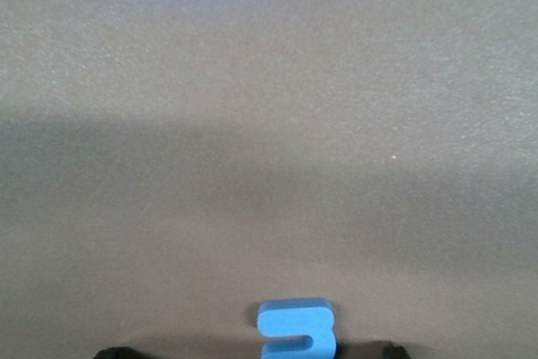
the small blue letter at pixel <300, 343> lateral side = right
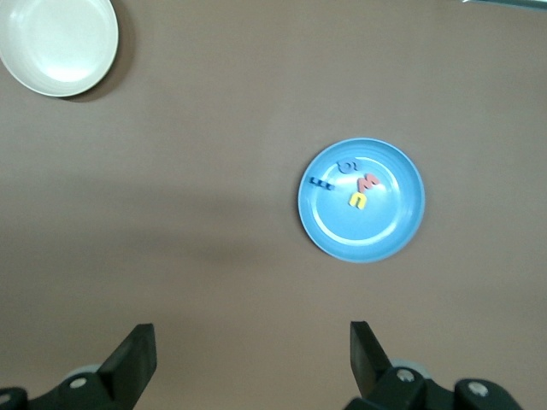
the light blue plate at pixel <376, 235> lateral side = right
